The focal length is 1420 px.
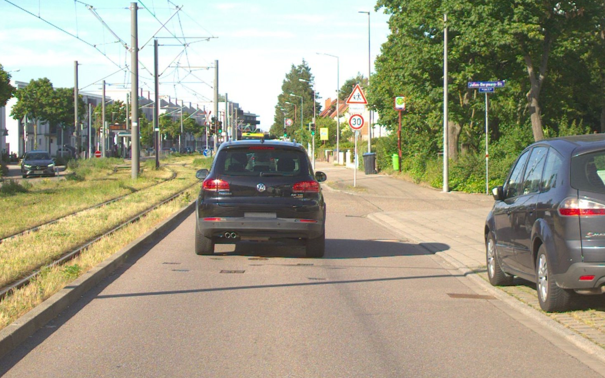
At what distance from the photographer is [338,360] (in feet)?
34.2

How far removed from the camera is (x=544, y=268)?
13761 millimetres

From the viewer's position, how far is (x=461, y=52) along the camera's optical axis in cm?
5122

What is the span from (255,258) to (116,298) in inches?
219

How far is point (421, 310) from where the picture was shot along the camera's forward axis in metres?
13.8

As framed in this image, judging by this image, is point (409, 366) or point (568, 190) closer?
point (409, 366)

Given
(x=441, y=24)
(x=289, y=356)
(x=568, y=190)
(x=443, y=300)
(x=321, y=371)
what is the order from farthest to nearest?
(x=441, y=24), (x=443, y=300), (x=568, y=190), (x=289, y=356), (x=321, y=371)

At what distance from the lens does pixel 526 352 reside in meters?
11.0

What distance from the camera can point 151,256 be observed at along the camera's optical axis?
19891 millimetres

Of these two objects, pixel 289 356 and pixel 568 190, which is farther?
pixel 568 190

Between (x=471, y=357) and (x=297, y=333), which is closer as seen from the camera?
(x=471, y=357)

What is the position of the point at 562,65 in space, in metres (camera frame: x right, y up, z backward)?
(9.72, 4.58, -53.22)

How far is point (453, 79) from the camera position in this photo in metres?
53.1

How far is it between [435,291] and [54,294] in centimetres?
419

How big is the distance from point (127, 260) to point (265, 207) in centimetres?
225

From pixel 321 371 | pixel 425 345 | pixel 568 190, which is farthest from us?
pixel 568 190

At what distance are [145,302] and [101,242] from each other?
880 centimetres

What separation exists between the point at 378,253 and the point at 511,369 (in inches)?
450

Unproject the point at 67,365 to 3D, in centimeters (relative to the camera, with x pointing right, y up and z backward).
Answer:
(-165, -123, -1001)

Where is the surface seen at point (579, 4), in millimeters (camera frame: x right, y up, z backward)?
(8960, 5924, -46047)

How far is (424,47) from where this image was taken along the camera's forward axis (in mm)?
50641

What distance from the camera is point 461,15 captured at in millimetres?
49128

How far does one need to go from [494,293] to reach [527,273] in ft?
1.98
